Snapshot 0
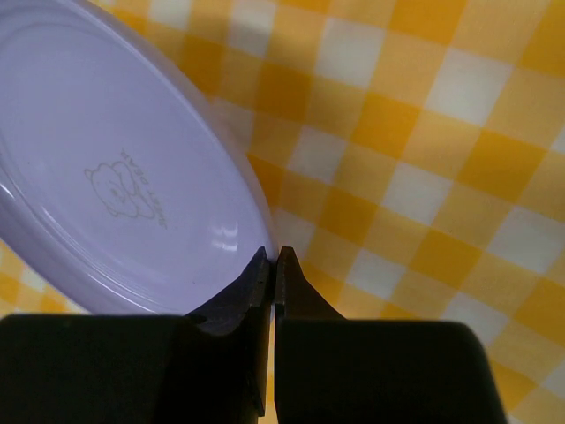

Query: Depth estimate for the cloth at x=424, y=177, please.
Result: 16.3 centimetres
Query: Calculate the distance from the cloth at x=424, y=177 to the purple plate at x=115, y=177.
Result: 15.0 centimetres
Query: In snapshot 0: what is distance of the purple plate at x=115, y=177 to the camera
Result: 17.0 centimetres
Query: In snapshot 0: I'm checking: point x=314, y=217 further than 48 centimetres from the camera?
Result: No
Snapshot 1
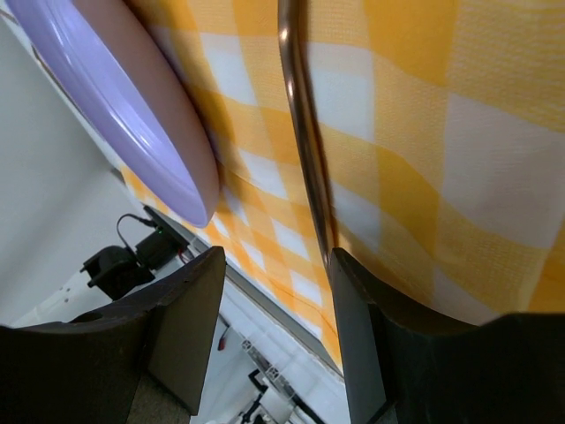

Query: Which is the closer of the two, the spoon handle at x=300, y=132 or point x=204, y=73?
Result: The spoon handle at x=300, y=132
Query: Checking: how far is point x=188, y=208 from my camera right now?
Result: 27.4 centimetres
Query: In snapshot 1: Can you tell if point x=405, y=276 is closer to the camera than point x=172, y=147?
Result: Yes
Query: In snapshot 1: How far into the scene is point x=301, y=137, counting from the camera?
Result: 11.6 centimetres
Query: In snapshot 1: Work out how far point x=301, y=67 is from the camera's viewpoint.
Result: 9.8 centimetres
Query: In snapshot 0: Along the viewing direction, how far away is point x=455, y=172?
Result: 15.7 centimetres
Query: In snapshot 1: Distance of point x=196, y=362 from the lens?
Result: 10.7 centimetres
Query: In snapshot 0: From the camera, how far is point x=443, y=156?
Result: 15.7 centimetres
